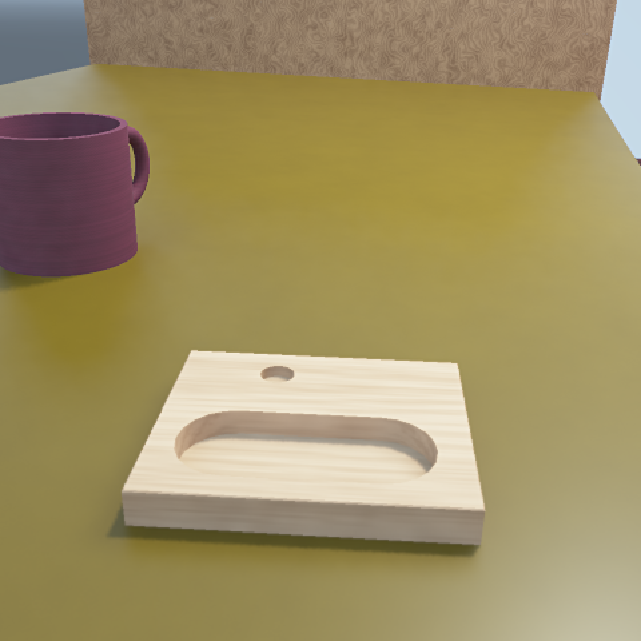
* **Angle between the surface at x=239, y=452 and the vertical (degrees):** 90
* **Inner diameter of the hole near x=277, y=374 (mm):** 15
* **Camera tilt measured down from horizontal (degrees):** 25
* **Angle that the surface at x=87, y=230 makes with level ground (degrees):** 90
